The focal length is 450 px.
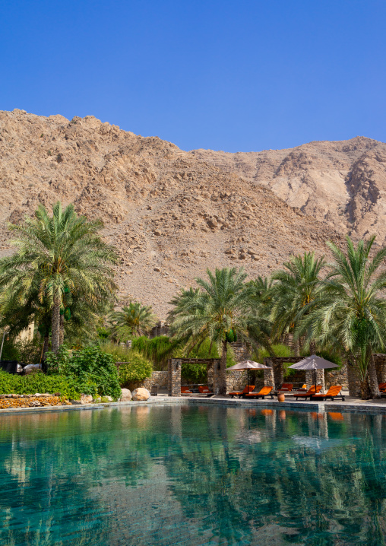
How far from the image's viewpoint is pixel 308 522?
4484 mm

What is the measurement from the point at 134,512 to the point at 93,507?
0.51 m

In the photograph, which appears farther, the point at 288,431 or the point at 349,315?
the point at 349,315

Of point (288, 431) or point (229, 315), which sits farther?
point (229, 315)

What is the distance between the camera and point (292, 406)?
16.7 meters

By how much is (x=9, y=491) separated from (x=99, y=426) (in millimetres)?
6124

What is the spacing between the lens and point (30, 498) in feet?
17.9

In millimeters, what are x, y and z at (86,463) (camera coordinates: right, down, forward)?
(-1713, 3054, 7289)

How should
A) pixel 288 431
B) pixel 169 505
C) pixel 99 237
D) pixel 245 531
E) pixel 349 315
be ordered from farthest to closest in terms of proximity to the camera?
1. pixel 99 237
2. pixel 349 315
3. pixel 288 431
4. pixel 169 505
5. pixel 245 531

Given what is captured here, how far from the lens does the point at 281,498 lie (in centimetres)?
527

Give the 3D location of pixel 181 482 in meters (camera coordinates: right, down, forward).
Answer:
(-0.16, 2.80, 6.07)

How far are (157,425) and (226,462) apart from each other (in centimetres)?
529

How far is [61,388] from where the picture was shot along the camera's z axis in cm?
1722

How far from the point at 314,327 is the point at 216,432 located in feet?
25.2

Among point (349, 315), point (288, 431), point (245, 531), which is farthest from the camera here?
point (349, 315)

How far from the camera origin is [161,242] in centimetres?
7900

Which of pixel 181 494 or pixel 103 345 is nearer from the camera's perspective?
pixel 181 494

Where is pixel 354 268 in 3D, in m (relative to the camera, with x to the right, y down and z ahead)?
(6.12, -0.19, 17.22)

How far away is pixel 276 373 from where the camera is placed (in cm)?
2427

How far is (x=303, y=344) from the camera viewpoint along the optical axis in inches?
1006

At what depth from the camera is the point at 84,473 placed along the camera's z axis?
21.8ft

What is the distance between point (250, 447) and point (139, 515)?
4.17 metres

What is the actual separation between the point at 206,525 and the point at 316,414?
35.3ft
